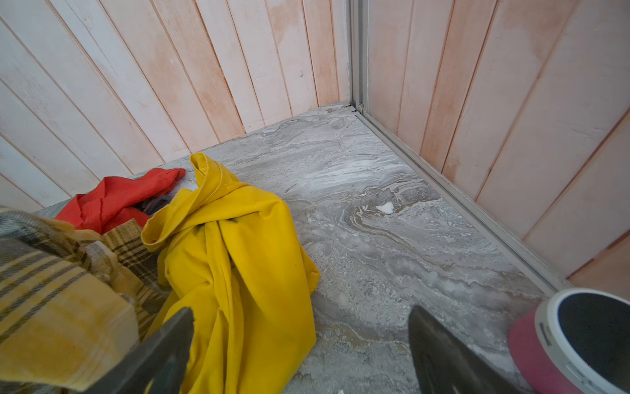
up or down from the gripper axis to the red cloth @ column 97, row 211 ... down
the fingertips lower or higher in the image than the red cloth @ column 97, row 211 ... lower
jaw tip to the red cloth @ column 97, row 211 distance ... 34.7 centimeters
